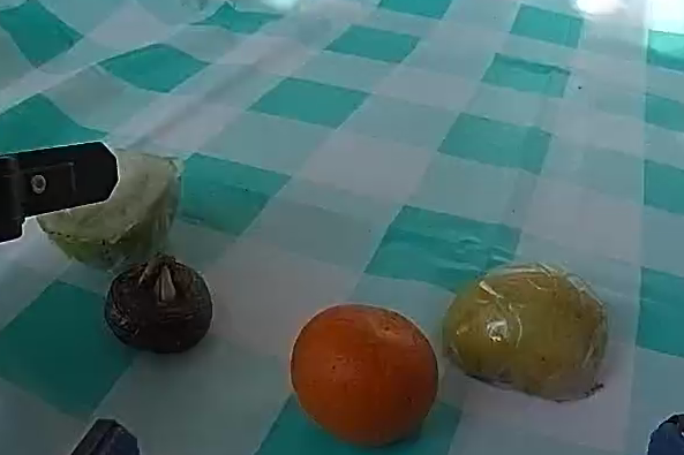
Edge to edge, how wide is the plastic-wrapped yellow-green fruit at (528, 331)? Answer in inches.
Around 2.2 inches.
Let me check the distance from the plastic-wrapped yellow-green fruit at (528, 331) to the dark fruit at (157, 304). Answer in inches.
Around 5.0 inches.
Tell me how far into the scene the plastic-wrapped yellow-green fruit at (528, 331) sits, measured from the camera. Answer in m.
Around 0.237 metres.
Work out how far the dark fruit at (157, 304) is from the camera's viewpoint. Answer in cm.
Around 23.1 centimetres.
